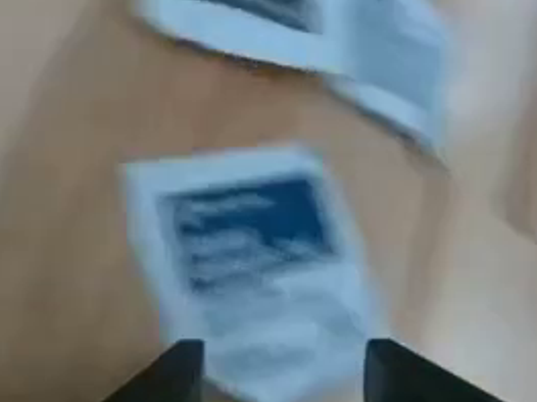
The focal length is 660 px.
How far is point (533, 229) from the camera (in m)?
0.189
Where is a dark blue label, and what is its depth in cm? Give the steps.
Location: (250, 229)
Endpoints: (239, 183), (258, 279)
Size in the image = sqrt((258 - 239)**2 + (279 - 183)**2) = 98 px
Real size ~ 1.9 cm
Distance from the camera = focal length * real size / size in the image = 660 * 1.9 / 98 = 12.8 cm
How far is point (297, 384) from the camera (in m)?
0.128
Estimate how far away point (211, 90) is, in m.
0.131
